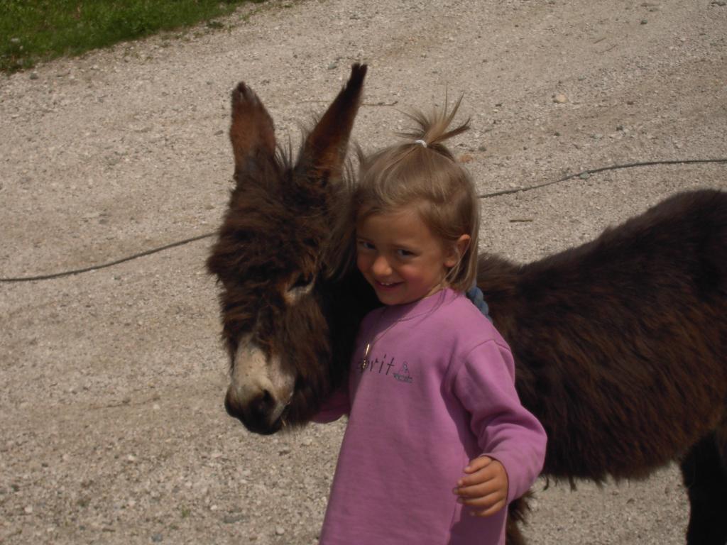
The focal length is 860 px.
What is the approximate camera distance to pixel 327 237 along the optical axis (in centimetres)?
287

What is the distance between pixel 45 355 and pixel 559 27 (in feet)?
22.3

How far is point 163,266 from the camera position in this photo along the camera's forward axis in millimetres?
6492

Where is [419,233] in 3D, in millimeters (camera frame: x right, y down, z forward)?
(163, -112, 2490)

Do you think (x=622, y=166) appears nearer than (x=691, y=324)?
No

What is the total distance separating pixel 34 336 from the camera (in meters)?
5.88

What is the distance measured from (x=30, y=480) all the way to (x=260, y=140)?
8.29ft

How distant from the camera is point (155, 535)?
4.35 meters

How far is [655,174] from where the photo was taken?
23.3ft

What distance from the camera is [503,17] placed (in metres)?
10.0

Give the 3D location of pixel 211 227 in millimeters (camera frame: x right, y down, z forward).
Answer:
(-1212, -360, 6906)

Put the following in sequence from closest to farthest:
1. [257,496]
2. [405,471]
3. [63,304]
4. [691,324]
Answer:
[405,471] → [691,324] → [257,496] → [63,304]

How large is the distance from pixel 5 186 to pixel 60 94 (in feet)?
5.48

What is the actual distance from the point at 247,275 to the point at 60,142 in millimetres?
5973

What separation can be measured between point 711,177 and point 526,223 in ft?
5.31

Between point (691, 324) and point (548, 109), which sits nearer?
point (691, 324)

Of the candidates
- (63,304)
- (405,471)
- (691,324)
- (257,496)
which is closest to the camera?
(405,471)

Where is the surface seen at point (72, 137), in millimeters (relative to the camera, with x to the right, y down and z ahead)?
(-2759, -1280, 8180)

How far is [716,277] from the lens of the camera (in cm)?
332

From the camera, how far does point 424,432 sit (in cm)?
248

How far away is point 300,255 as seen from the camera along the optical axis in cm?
283

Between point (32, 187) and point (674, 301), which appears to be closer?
point (674, 301)

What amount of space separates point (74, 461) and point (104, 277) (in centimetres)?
194
